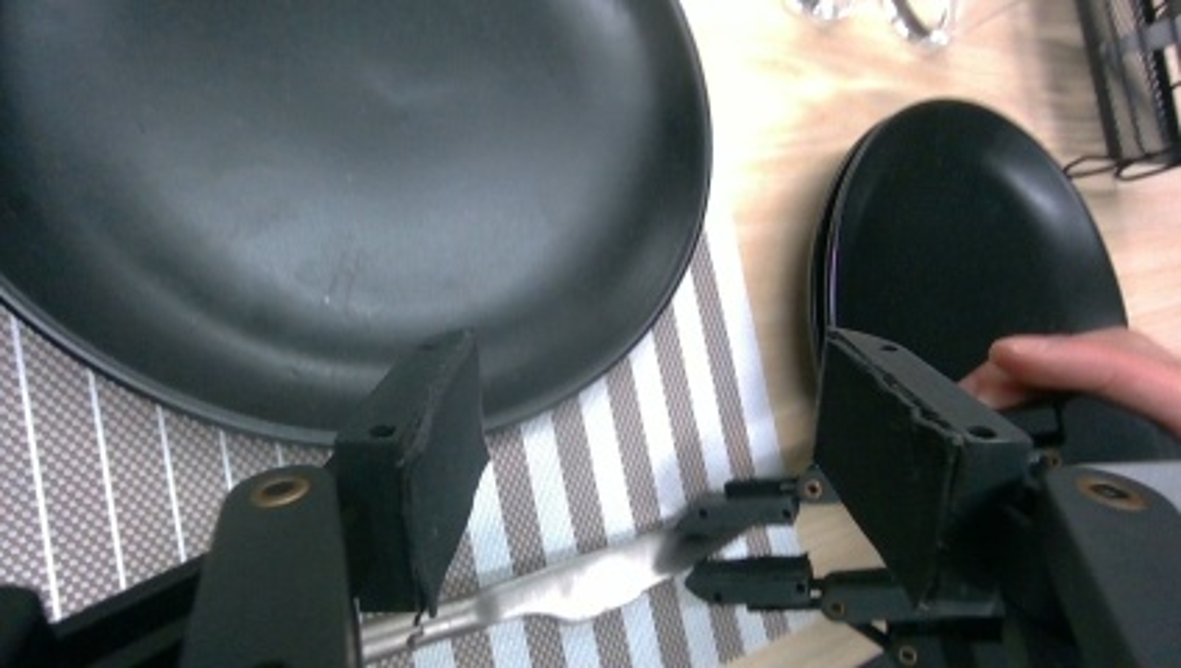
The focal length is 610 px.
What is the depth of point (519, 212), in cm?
19.9
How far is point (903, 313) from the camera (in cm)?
26.6
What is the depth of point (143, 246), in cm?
15.0
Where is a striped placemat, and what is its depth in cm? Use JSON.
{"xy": [121, 471], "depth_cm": 15.2}
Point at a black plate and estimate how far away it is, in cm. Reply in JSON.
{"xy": [318, 182], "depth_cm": 17.3}
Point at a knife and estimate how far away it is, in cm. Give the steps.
Location: (600, 580)
Opposite edges: (543, 568), (558, 619)
Apparent size = √((558 − 543)² + (619 − 568)²) = 53 px
Real size ≈ 1.8 cm
Depth = focal length × real size / apparent size = 610 × 1.8 / 53 = 20.7 cm
